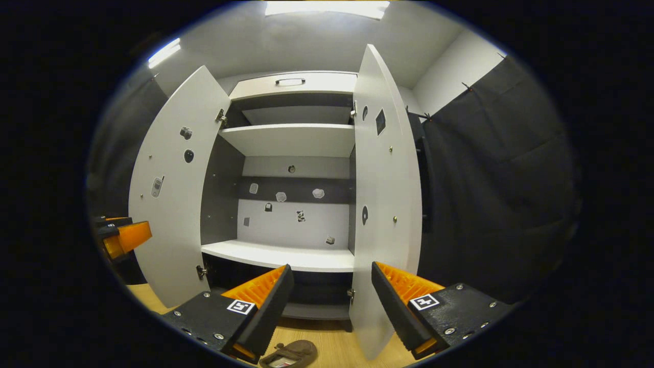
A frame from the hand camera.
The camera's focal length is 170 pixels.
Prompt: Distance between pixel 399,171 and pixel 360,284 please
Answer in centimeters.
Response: 25.6 centimeters.

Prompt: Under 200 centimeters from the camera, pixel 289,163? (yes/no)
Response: Yes.

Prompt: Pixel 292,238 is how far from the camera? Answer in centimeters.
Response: 64.7 centimeters.

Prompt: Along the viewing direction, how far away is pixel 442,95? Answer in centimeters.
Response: 109.1 centimeters.

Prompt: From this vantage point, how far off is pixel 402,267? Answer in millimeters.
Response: 133 millimeters.

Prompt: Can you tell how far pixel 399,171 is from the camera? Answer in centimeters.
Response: 17.0 centimeters.

